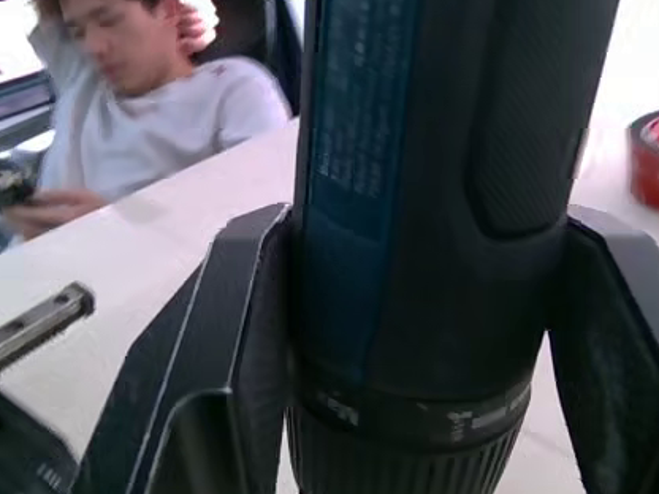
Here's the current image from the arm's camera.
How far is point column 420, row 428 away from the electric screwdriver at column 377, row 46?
Roughly 4.8 cm.
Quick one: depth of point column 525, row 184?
Approximately 6.7 cm.
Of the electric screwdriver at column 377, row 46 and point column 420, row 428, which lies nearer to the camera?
The electric screwdriver at column 377, row 46 is nearer the lens.
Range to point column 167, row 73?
100.9 cm, roughly.
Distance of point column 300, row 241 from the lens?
8.0 cm.
